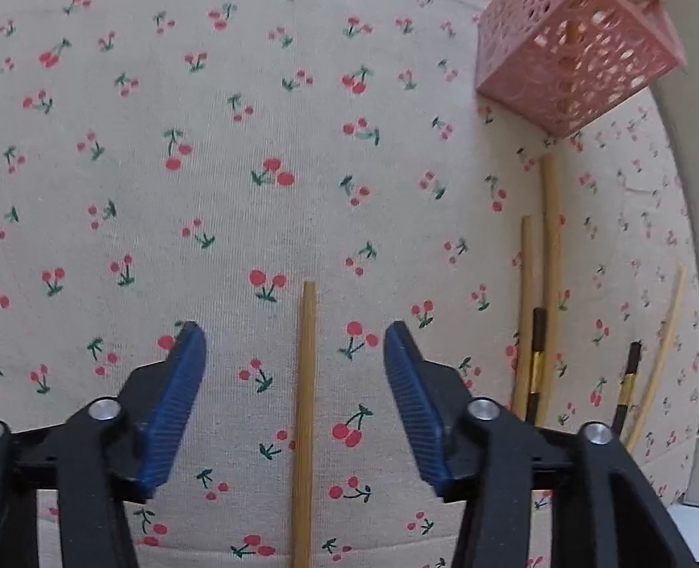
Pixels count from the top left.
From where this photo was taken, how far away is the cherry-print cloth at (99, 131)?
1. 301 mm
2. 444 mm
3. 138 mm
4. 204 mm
3

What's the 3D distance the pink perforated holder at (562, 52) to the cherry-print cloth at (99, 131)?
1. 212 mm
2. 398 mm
1

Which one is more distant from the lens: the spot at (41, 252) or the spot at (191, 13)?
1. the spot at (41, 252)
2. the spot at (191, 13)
2

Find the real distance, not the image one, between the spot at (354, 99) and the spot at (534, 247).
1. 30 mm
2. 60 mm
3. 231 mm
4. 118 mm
4

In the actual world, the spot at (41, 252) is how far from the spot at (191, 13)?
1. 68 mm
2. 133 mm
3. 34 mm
2

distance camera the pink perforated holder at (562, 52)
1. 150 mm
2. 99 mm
1

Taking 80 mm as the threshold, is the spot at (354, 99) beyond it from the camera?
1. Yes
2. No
1

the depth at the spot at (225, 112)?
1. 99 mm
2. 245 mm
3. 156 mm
3

